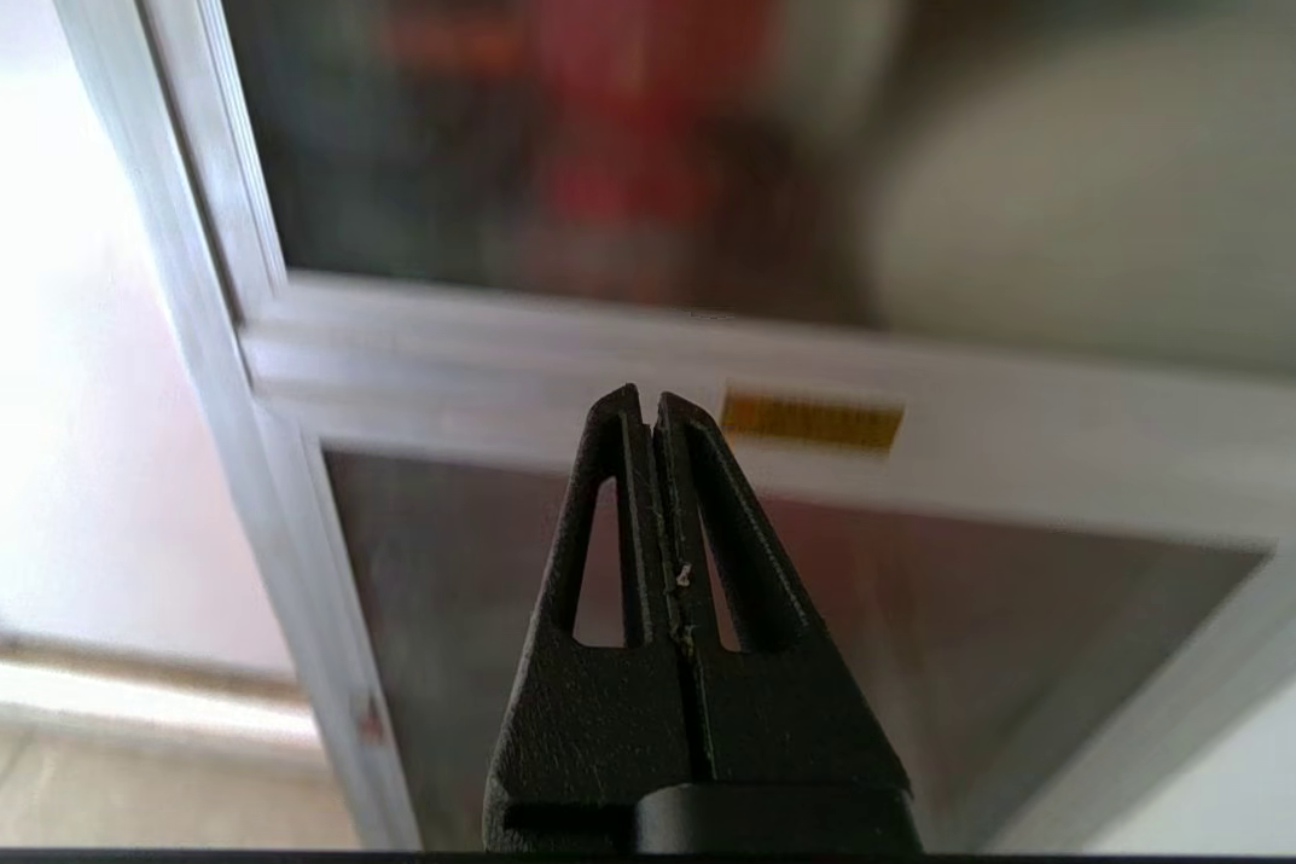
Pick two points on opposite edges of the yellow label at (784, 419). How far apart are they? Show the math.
True span ≈ 9.1 cm
Opposite edges: (721, 413), (898, 431)
Apparent span = sqrt((898 - 721)^2 + (431 - 413)^2) = 178 px
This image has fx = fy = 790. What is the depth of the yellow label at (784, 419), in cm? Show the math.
Distance from the camera = focal length * true span / apparent span = 790 * 9.1 / 178 = 40.4 cm
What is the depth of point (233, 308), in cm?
41.2
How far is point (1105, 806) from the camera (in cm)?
61.6
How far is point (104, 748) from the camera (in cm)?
119.5
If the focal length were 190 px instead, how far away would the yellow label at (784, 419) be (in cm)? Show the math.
Distance from the camera = focal length * true span / apparent span = 190 * 9.1 / 178 = 9.7 cm
